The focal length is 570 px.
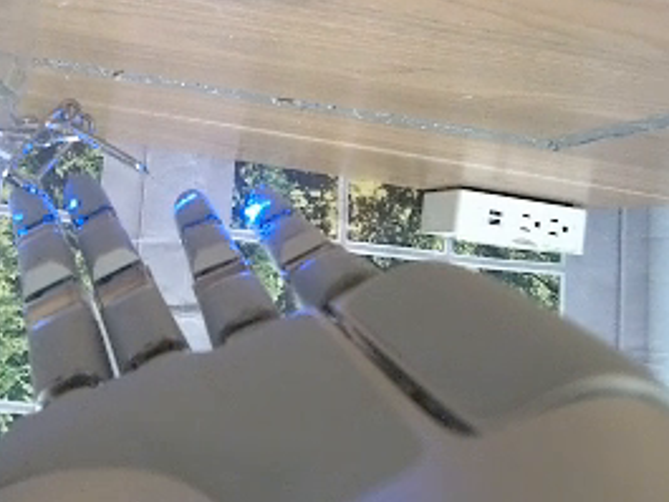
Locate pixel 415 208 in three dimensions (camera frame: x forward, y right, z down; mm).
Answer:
(699, 81, -46)

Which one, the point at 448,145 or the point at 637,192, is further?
the point at 637,192

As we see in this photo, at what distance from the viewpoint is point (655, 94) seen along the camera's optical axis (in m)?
0.331

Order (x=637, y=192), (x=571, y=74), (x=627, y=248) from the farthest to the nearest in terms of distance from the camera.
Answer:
(x=627, y=248) → (x=637, y=192) → (x=571, y=74)

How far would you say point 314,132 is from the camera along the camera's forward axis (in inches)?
18.13

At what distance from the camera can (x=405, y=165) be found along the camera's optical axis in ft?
1.826

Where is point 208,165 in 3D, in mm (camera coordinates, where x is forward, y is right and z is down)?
(615, -138, -87)

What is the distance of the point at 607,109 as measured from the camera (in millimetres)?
360

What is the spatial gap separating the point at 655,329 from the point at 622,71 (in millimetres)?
485

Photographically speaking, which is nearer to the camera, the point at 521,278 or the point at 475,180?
the point at 475,180

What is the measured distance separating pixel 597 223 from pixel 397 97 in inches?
17.13

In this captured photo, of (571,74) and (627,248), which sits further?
(627,248)

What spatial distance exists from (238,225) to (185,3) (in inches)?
15.71

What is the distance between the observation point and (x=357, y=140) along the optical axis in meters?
0.477

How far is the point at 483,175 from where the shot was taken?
1.879ft

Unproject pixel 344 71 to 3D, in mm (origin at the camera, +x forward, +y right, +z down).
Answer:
(318, 3, -89)

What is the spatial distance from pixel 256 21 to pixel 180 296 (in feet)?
1.303

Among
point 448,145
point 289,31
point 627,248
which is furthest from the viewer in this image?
point 627,248

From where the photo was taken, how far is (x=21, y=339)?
545 millimetres

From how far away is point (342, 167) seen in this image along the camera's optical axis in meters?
0.597

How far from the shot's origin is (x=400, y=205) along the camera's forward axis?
69.3 cm

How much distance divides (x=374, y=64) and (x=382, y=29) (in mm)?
46

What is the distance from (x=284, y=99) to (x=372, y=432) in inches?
12.91
